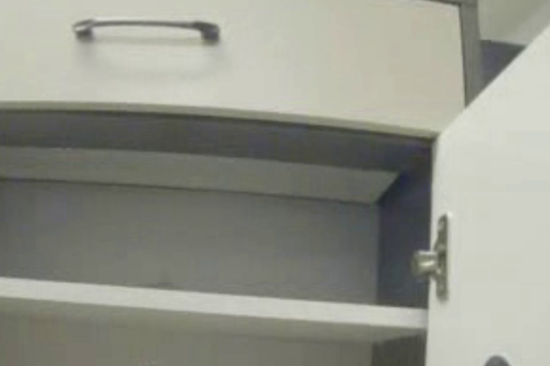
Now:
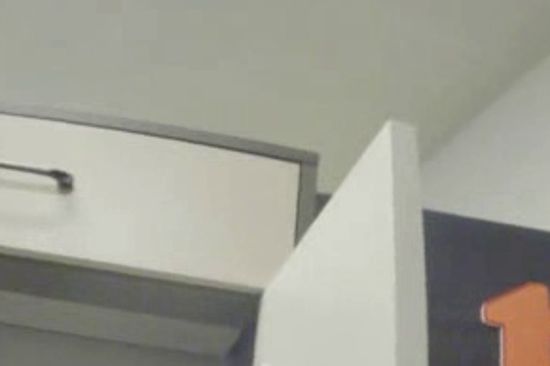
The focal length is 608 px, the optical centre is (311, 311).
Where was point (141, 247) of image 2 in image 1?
[303, 95]
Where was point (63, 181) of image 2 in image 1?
[208, 32]
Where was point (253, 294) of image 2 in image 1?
[425, 139]
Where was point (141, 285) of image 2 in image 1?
[304, 135]
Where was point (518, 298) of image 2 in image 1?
out of view
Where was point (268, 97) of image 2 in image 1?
out of view
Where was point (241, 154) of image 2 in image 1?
out of view
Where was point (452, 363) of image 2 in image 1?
out of view
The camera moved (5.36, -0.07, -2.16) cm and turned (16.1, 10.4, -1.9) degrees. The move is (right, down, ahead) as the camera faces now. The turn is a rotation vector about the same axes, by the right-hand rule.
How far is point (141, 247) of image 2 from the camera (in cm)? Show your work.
Same point in image 1: (303, 95)
Lens distortion: too large to triangulate
Depth ≈ 47.1 cm
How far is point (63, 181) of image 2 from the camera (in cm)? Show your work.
Same point in image 1: (208, 32)
Lens distortion: too large to triangulate
Depth ≈ 46.3 cm
